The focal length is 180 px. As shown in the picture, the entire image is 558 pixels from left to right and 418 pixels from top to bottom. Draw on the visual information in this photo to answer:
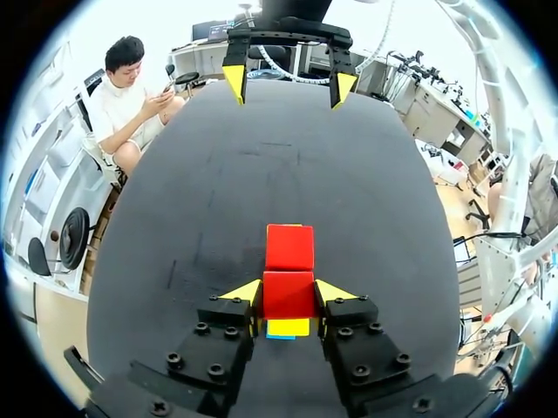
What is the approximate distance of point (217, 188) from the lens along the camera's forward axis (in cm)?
27.5

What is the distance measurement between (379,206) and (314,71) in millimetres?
2629

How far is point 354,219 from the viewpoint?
10.62 inches

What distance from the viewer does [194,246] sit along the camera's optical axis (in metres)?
0.226

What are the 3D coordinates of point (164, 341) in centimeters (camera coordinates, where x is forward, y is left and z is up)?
(15.4, 16.1, -16.9)

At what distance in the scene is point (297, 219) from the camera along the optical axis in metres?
0.262

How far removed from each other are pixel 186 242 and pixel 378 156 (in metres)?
0.400

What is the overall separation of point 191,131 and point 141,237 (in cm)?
25.5

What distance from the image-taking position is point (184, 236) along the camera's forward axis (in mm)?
232

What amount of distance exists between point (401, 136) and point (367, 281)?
42.7cm

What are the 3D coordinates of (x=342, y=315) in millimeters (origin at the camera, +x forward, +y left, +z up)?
(67, -23, -44)

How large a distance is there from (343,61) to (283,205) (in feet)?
0.686

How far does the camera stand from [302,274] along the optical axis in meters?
0.106

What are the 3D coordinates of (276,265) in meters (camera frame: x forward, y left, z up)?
(0.108, 0.006, -0.031)

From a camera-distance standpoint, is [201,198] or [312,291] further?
[201,198]

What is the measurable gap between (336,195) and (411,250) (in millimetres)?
161

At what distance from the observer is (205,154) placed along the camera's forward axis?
0.310m

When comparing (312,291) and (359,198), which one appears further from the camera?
(359,198)

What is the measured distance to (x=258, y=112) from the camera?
39.2cm

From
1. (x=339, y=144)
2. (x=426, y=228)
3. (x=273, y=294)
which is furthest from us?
(x=339, y=144)

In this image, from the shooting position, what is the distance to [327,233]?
255 millimetres

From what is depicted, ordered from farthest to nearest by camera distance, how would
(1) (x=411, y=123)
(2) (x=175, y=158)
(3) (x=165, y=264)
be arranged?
(1) (x=411, y=123), (2) (x=175, y=158), (3) (x=165, y=264)

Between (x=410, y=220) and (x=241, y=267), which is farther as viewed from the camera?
(x=410, y=220)
